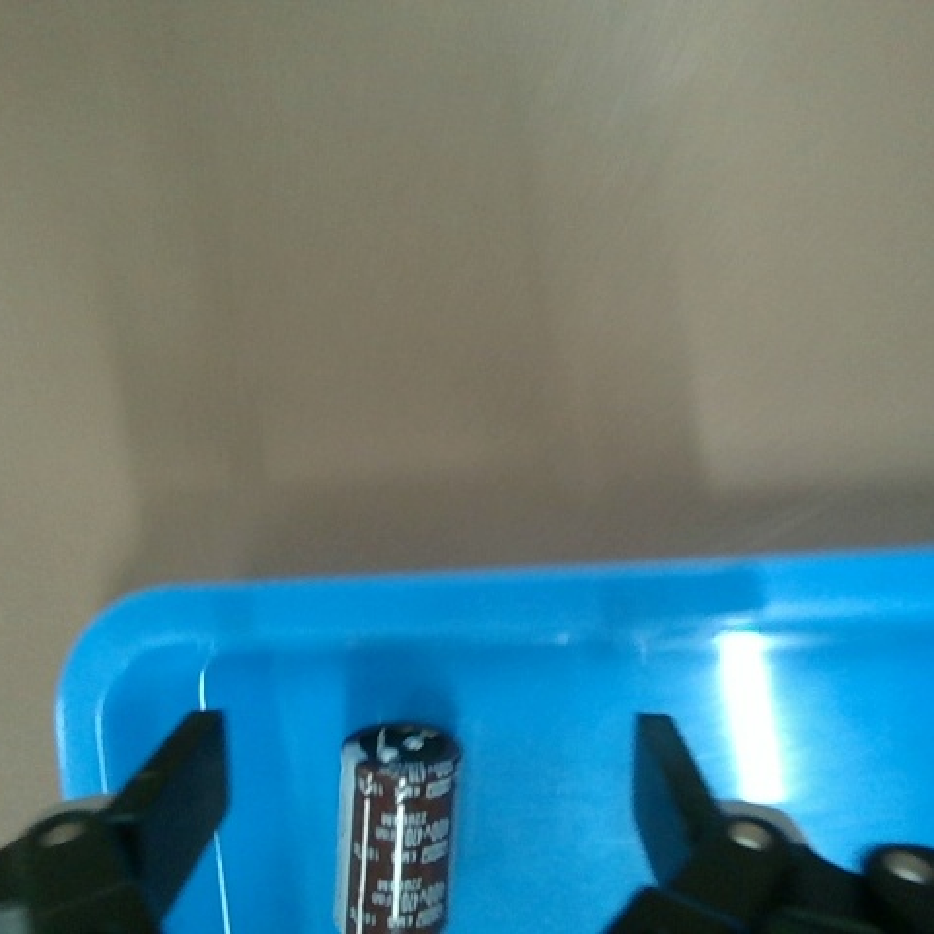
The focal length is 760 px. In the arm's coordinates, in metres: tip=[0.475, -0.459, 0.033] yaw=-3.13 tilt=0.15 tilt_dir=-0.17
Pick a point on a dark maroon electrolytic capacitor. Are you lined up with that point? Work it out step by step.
Dark maroon electrolytic capacitor: at (399, 827)
Where the gripper would land: (457, 704)
Gap right in the image ≈ -0.012 m
Gap up in the image ≈ -0.025 m
Image right, in the arm's axes = (cos(yaw), sin(yaw)) = (cos(-3.13), sin(-3.13)) = (-1.000, -0.012)
Image up, in the arm's axes = (-sin(yaw), cos(yaw)) = (0.012, -1.000)
Move = gap right × image right + gap up × image up = -0.012 × (-1.000, -0.012) + (-0.025) × (0.012, -1.000) = (0.012, 0.025) m
Goal = tip + move = (0.475, -0.459) + (0.012, 0.025) = (0.487, -0.434) m
Length of the move = √(0.012² + 0.025²) = 0.028 m
Lined up (within 0.02 m)? 0.028 ≥ 0.02, so no
